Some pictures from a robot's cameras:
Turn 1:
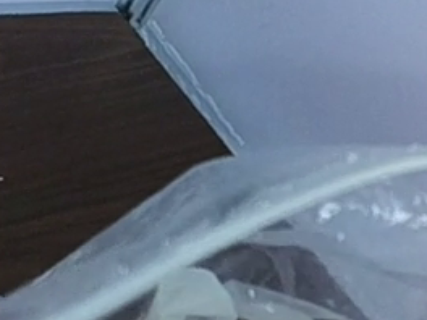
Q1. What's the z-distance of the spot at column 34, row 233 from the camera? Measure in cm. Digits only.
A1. 32.5

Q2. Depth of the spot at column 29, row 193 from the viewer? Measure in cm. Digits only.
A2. 34.4

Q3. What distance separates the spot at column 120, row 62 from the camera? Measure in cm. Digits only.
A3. 49.6

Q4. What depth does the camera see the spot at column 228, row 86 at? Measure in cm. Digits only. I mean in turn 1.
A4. 55.6

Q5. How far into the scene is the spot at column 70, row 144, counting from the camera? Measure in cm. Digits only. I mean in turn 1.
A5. 39.3

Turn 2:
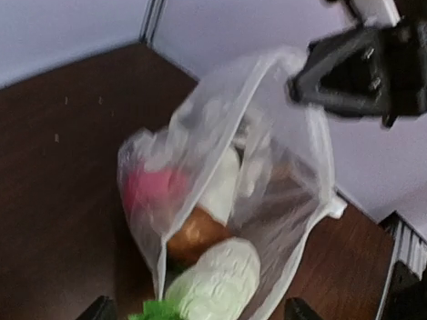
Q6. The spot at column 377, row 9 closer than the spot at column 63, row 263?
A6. yep

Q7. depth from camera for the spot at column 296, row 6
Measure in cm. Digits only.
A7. 50.3

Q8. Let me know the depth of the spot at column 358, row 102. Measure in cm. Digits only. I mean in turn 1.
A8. 47.6

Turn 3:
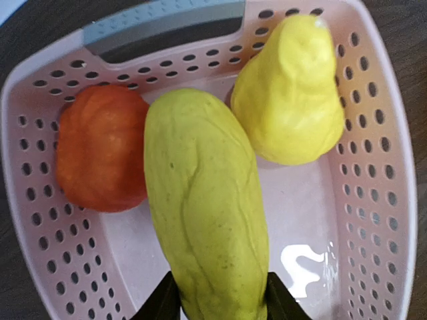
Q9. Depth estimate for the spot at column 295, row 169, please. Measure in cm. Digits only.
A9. 16.6

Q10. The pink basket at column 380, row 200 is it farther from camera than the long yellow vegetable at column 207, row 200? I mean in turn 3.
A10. yep

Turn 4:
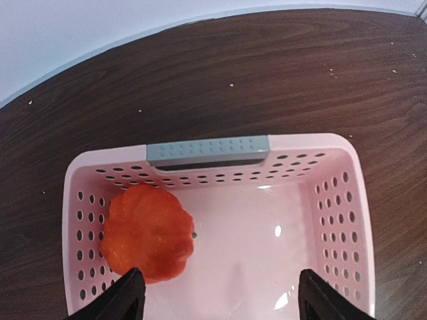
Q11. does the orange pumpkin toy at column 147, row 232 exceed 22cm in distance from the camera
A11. nope

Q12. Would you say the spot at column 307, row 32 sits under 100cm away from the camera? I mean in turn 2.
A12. yep

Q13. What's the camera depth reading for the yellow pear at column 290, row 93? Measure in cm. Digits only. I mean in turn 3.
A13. 9.5

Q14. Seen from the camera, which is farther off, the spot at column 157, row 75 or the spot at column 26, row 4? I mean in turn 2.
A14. spot at column 157, row 75

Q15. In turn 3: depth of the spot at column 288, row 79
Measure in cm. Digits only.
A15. 9.0

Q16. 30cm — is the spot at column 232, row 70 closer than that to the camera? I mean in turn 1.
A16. nope

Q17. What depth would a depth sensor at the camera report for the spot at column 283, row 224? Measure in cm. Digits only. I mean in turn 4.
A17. 20.5

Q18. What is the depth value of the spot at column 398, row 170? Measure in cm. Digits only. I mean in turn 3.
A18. 8.9

